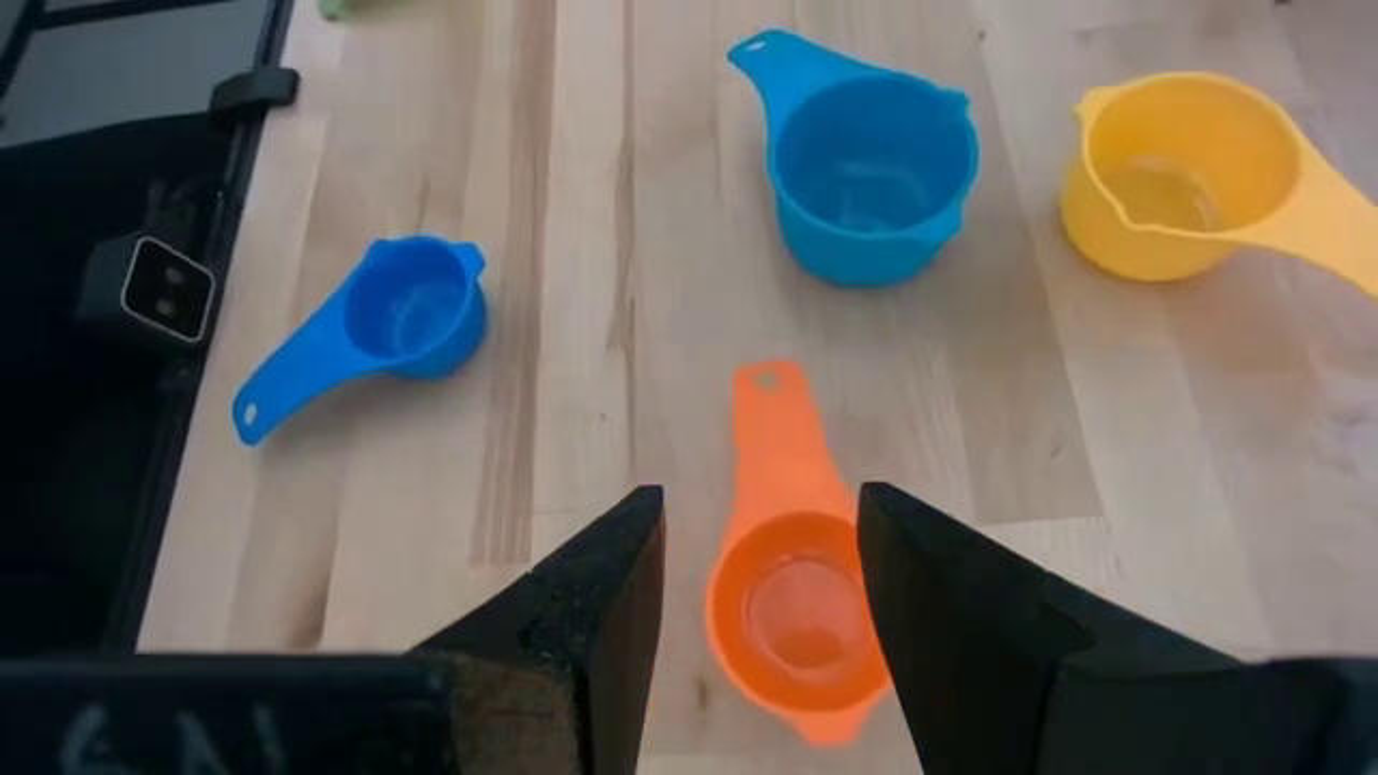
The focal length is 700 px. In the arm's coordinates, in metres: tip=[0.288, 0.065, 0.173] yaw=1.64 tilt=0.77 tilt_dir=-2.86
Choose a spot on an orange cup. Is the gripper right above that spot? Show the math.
Orange cup: pixel (793, 586)
Spot straight below the gripper: (809, 610)
Gap right in the picture ≈ -0.005 m
Gap up in the picture ≈ 0.009 m
Picture right, in the arm's axes = (cos(yaw), sin(yaw)) = (cos(1.64), sin(1.64)) = (-0.069, 0.998)
Picture up, in the arm's axes = (-sin(yaw), cos(yaw)) = (-0.998, -0.069)
Move = gap right * picture right + gap up * picture up = -0.005 * (-0.069, 0.998) + 0.009 * (-0.998, -0.069) = (-0.009, -0.006) m
Goal = tip + move = (0.288, 0.065) + (-0.009, -0.006) = (0.279, 0.059) m
Length of the move = sqrt((-0.009)^2 + (-0.006)^2) = 0.011 m
Lined up (within 0.02 m)? 0.011 < 0.02, so yes
